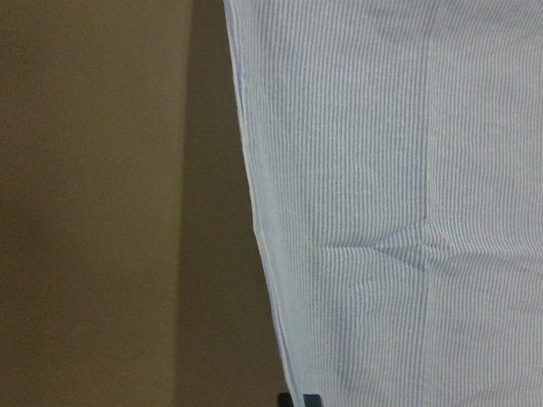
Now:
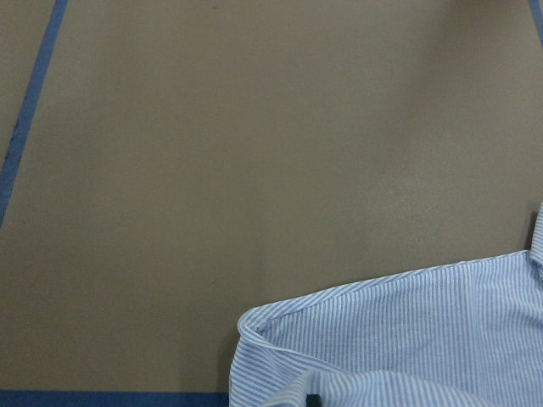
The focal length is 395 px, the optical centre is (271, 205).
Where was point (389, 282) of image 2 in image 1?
out of view
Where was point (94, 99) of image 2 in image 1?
out of view
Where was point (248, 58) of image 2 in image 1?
out of view
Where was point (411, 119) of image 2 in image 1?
out of view
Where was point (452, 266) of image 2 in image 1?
out of view
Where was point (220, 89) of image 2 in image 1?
out of view
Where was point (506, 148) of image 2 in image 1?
out of view
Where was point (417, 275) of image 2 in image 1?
out of view
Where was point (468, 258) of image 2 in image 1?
out of view
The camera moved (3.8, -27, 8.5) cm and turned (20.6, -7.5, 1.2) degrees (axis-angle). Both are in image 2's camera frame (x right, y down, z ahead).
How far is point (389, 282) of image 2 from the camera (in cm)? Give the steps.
In image 1: out of view, so can't triangulate
Estimated depth: about 23.2 cm
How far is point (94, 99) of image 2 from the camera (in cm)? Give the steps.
In image 1: out of view, so can't triangulate
Estimated depth: about 27.2 cm
